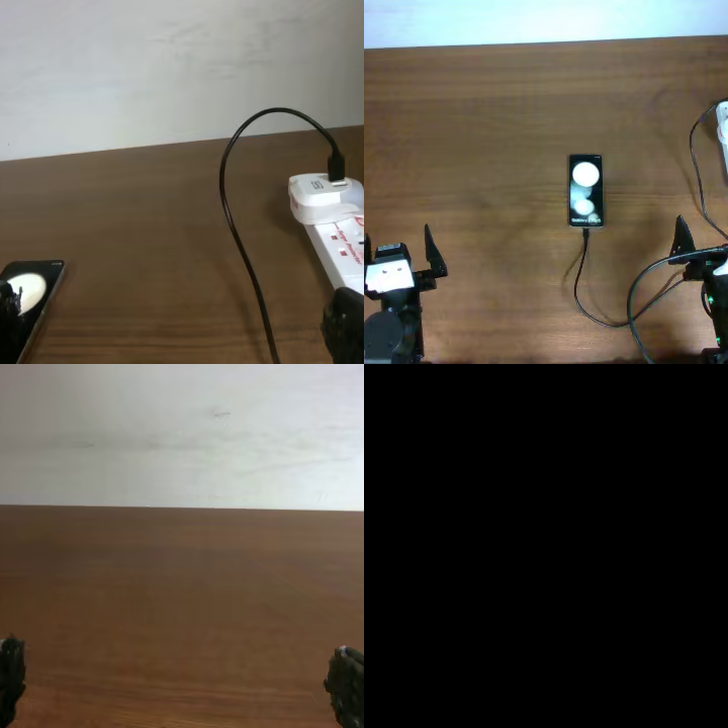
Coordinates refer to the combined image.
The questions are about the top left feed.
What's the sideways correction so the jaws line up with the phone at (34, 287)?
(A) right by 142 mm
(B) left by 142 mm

B

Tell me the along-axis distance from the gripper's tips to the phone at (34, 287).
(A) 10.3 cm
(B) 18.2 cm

B

